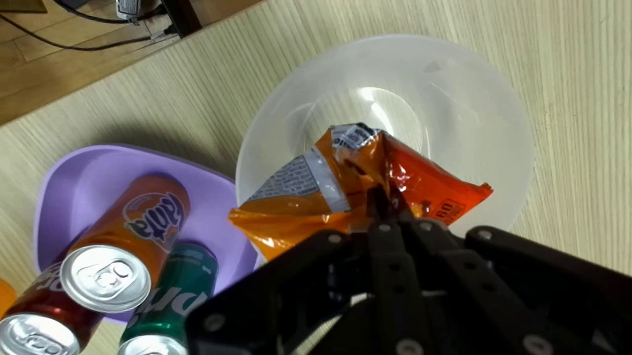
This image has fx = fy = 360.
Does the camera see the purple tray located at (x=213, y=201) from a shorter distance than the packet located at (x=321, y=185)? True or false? False
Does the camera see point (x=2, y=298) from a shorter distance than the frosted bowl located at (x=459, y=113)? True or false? False
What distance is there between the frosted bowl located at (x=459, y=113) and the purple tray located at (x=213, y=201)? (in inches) That's roughly 8.9 in.
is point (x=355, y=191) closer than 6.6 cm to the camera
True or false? False
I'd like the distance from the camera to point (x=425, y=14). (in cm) Looks like 27.6 cm.
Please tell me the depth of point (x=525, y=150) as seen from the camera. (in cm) Around 25.7 cm.
